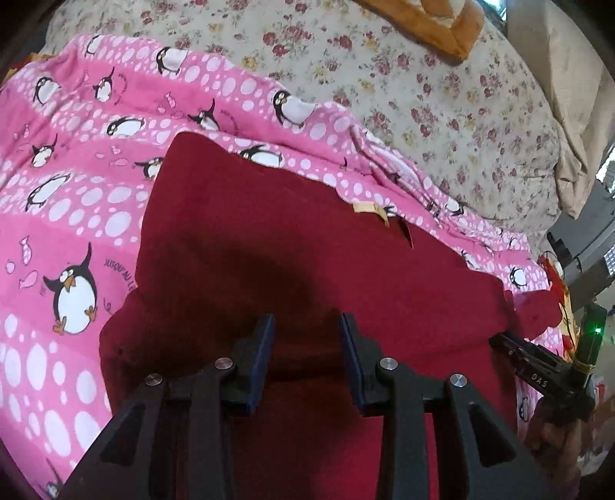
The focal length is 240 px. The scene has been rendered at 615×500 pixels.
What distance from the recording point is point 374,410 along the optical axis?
6.6 cm

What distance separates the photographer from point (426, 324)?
0.161m

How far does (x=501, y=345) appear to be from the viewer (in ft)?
0.616

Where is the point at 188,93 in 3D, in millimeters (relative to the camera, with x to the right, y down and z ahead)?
(-150, -206, 215)

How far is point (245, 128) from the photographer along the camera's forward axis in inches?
9.88

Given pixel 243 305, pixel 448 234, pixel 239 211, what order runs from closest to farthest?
pixel 243 305 → pixel 239 211 → pixel 448 234

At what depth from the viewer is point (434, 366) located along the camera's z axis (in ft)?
0.488

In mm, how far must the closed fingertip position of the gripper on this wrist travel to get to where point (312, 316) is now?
3

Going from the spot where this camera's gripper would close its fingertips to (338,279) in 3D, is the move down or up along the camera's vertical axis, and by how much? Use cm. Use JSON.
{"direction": "up", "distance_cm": 2.1}

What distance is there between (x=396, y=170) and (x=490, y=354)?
26.0cm

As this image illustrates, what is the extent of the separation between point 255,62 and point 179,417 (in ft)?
1.182

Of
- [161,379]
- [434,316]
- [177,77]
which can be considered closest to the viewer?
[161,379]

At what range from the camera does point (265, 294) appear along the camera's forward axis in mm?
128

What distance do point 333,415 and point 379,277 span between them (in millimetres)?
102

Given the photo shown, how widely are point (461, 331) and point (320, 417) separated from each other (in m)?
0.154

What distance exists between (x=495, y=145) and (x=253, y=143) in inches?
19.71

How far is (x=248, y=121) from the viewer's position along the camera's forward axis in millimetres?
245

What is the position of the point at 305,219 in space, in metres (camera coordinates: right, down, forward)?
(-0.001, -0.026, 0.160)

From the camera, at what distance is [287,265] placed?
0.454ft

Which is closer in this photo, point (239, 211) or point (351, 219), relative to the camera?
point (239, 211)

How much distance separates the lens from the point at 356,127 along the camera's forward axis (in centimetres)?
26.4

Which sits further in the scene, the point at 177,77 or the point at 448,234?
the point at 448,234

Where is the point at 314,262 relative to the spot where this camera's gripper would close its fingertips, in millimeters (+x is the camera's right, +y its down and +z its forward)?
(5, -32, 17)

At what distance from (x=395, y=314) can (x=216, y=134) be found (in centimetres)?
26.0

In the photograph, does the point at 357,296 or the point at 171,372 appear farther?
the point at 357,296

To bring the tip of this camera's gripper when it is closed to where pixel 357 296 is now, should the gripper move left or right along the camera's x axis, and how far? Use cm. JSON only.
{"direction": "right", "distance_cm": 3.3}

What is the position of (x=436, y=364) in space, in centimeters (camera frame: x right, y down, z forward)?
(10.0, 8.3, 15.0)
